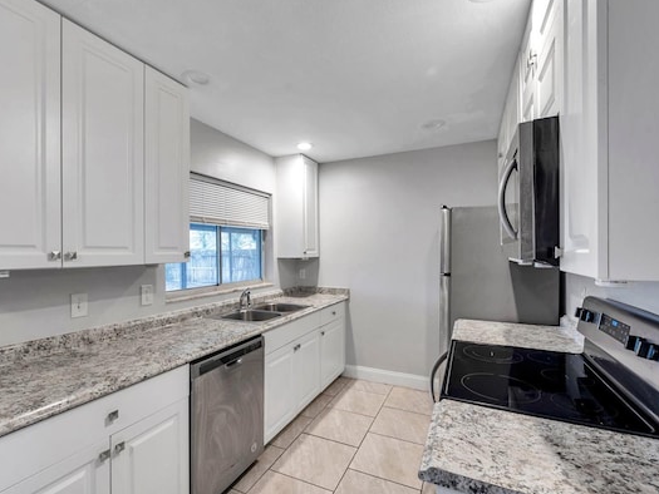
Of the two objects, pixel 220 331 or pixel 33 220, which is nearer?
pixel 33 220

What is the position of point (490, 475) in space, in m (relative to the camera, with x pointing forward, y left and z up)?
(0.70, -0.33, -0.48)

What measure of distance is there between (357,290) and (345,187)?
1.15 m

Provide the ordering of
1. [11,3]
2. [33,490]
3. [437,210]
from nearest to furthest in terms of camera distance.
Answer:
1. [33,490]
2. [11,3]
3. [437,210]

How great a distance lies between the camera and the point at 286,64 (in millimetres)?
1764

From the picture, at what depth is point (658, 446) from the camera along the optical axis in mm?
801

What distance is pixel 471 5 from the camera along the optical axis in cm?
138

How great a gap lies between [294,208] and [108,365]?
2340 mm

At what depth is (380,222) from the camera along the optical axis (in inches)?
139

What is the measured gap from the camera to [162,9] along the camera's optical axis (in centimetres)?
134

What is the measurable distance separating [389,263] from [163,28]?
271 cm

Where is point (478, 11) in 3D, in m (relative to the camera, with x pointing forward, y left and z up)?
(1.42, -0.62, 0.99)

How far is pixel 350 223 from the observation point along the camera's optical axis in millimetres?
3655

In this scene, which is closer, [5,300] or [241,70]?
[5,300]

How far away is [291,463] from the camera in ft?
6.91

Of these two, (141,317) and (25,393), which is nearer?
(25,393)

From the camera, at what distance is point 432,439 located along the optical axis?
2.75 ft

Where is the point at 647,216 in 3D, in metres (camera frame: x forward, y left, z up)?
(0.66, -0.60, 0.06)

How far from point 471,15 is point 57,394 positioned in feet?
7.10

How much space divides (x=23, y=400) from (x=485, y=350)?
1870 millimetres

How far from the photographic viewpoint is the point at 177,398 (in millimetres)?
1463

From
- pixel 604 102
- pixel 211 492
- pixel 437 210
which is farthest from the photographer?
pixel 437 210

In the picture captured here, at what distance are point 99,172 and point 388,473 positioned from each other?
2.34m
